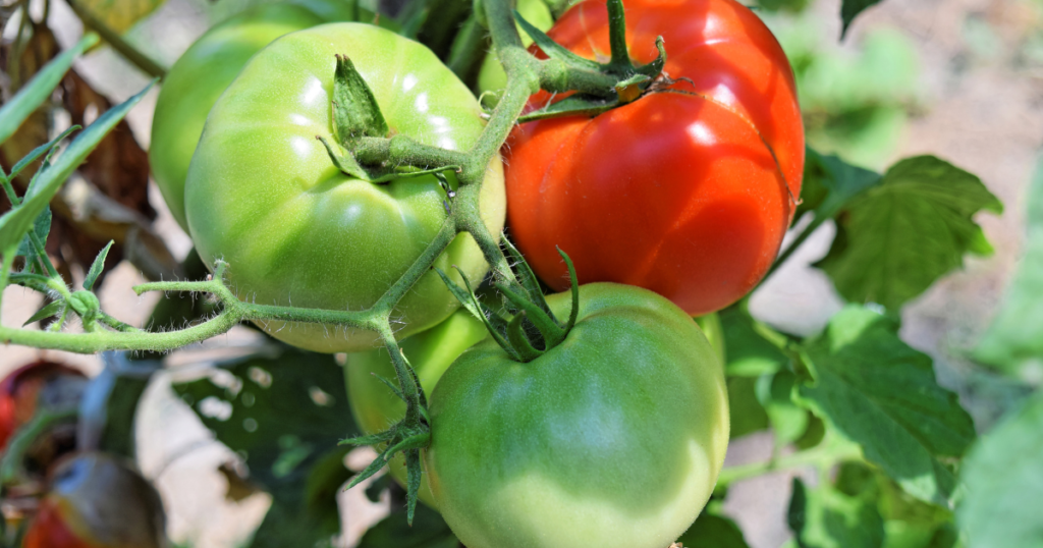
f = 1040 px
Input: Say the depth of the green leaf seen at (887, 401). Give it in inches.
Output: Roughly 12.6 in.
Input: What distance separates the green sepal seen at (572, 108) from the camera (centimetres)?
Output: Roughly 25.5 cm.
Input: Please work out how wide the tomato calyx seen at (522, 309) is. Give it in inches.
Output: Roughly 1.2 in.
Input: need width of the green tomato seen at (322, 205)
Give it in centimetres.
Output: Roughly 7.5 cm.
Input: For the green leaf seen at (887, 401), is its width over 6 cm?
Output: No.
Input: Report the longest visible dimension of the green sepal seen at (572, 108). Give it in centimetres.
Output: Roughly 2.5 cm.
